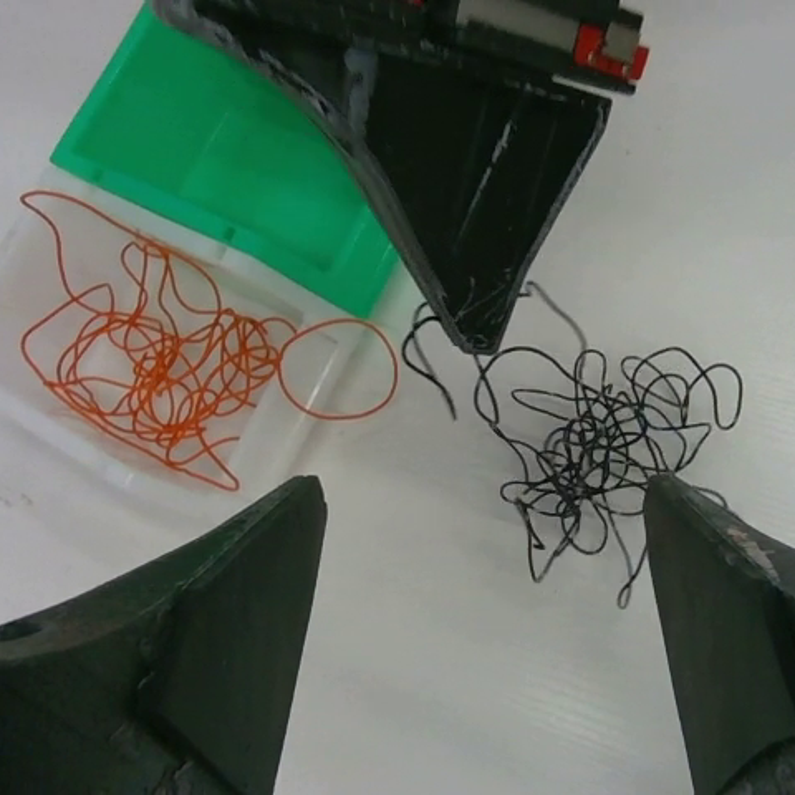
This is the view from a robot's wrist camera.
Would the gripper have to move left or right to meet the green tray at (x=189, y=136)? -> left
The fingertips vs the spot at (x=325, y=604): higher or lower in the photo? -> higher
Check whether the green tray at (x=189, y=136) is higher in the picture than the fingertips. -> yes
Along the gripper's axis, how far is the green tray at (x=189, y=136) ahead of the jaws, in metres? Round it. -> 0.31
